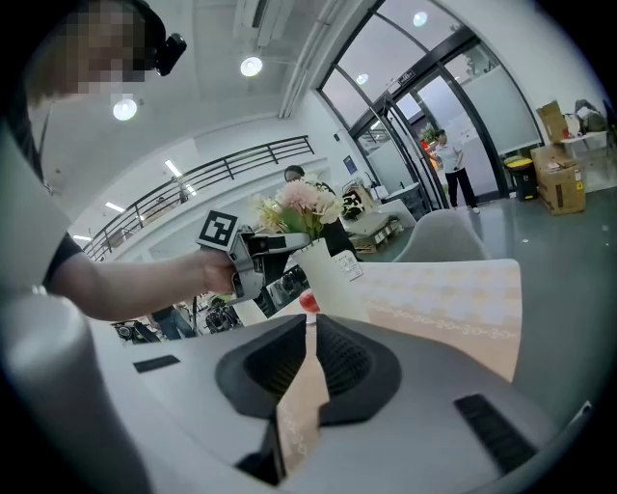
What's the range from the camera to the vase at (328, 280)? 28 cm
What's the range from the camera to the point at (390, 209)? 278 cm
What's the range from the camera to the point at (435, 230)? 62 cm
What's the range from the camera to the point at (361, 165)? 328 cm
